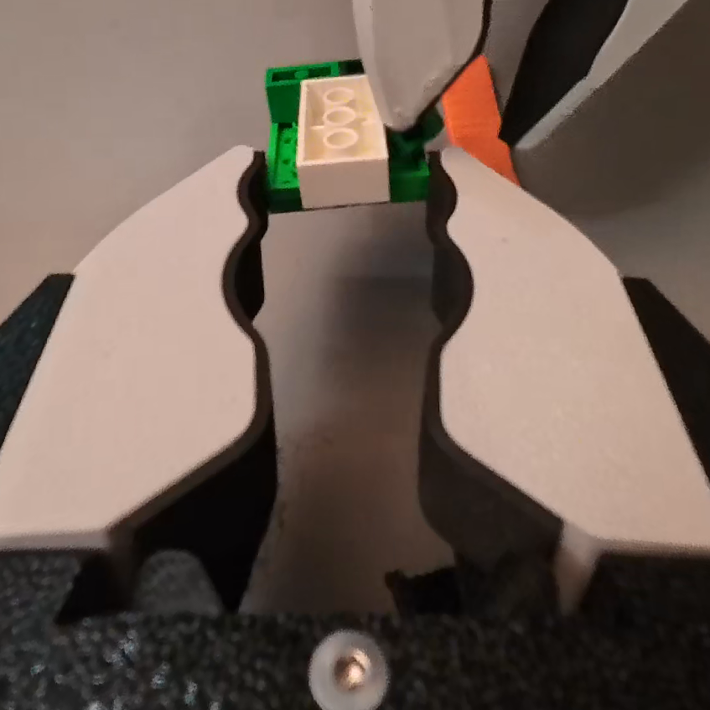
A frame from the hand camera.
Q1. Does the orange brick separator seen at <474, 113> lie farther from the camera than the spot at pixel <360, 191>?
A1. Yep.

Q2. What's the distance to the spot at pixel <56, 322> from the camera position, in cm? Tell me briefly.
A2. 8.6 cm, roughly.

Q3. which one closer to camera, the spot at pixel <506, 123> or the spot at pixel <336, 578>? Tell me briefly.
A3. The spot at pixel <506, 123>.

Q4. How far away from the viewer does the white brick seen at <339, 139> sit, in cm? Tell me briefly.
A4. Roughly 12.0 cm.

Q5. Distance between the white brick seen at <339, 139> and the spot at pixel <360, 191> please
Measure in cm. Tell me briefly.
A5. Close to 1.1 cm.

